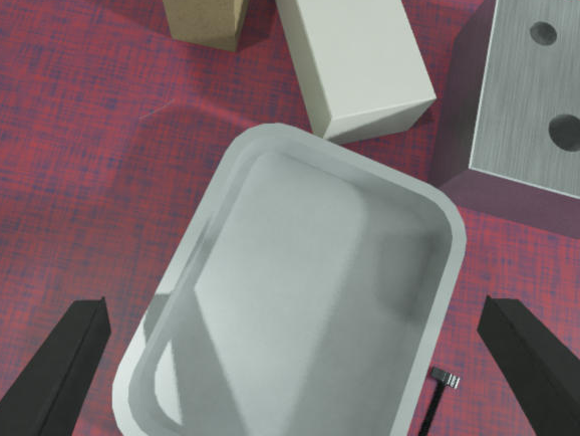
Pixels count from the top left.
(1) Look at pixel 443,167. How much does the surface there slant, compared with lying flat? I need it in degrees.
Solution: 90 deg
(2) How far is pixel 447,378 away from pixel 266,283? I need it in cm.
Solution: 7.2 cm
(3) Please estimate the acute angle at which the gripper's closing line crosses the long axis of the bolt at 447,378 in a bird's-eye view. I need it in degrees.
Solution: 62 deg
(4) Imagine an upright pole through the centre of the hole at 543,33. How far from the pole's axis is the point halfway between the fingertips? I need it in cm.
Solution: 13.8 cm
